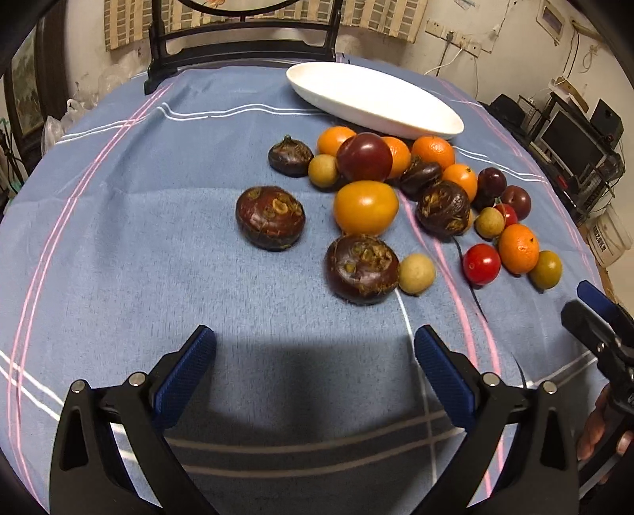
Between point (413,332) and point (466,285), how much farther out is the latter, in metres? Tell me briefly. Seen from the camera, point (466,285) lies further off than point (413,332) by about 0.026m.
Give me the range from the camera to point (378,196). (Unit: metres) Tell me briefly. Point (378,196) has a depth from the camera of 0.136m.
what's the real distance point (110,310) to point (285,185)
(Unit: metres) Tell me briefly. Point (110,310) and point (285,185) sit about 0.148m from each other.
Of point (285,185) and point (208,317), which lies nearer to the camera? Tell me briefly. Looking at point (285,185) and point (208,317), what sits nearer the lens is point (208,317).
